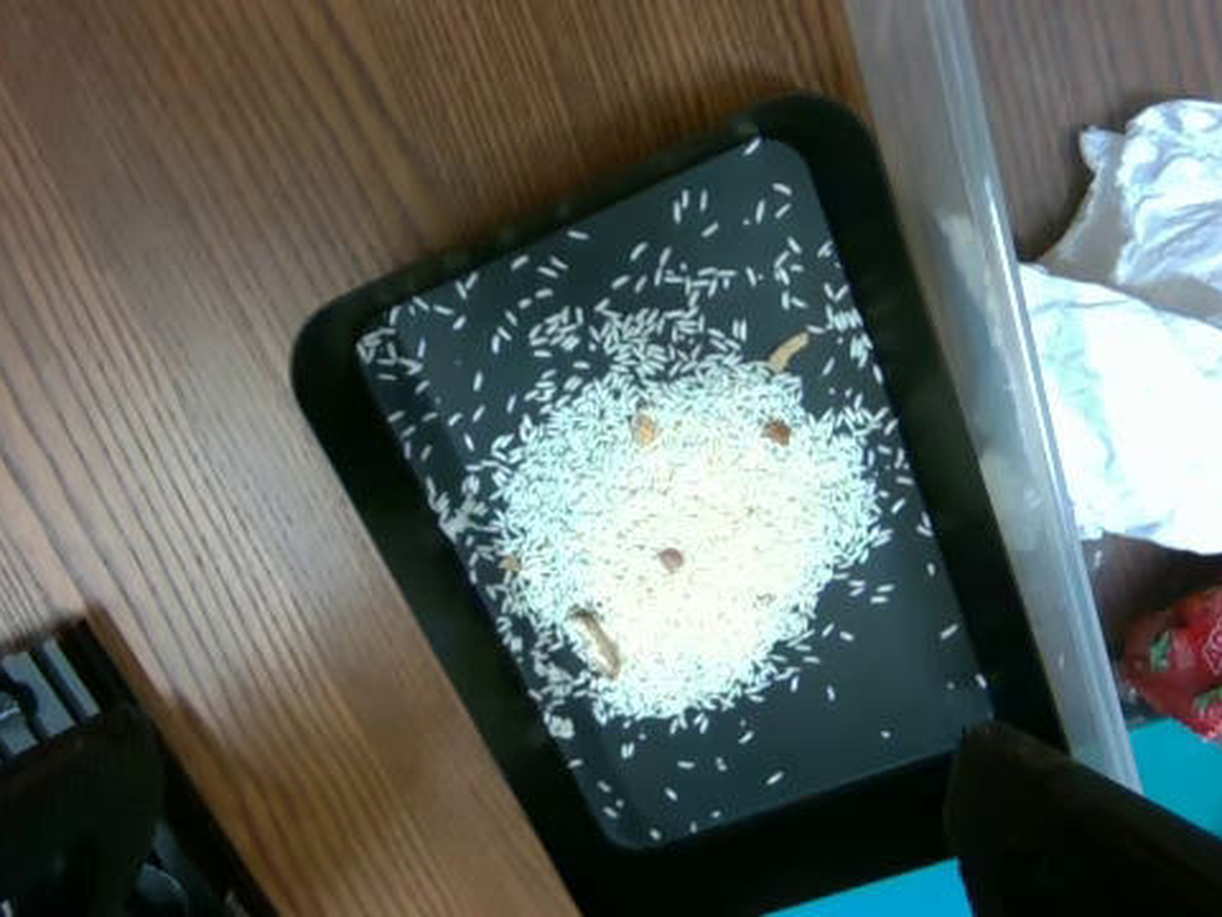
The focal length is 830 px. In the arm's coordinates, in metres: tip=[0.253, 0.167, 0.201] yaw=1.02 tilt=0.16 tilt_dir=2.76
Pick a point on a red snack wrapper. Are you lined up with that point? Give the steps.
Red snack wrapper: at (1207, 648)
Going straight down, the gripper lands at: (579, 377)
Offset right in the image ≈ 0.216 m
Offset up in the image ≈ -0.083 m
Image right, in the arm's axes = (cos(yaw), sin(yaw)) = (cos(1.02), sin(1.02)) = (0.523, 0.852)
Image up, in the arm's axes = (-sin(yaw), cos(yaw)) = (-0.852, 0.523)
Move = offset right × image right + offset up × image up = 0.216 × (0.523, 0.852) + (-0.083) × (-0.852, 0.523) = (0.184, 0.141) m
Target = tip + move = (0.253, 0.167) + (0.184, 0.141) = (0.437, 0.308) m
Length of the move = √(0.184² + 0.141²) = 0.232 m
Lined up (within 0.02 m)? 0.232 ≥ 0.02, so no
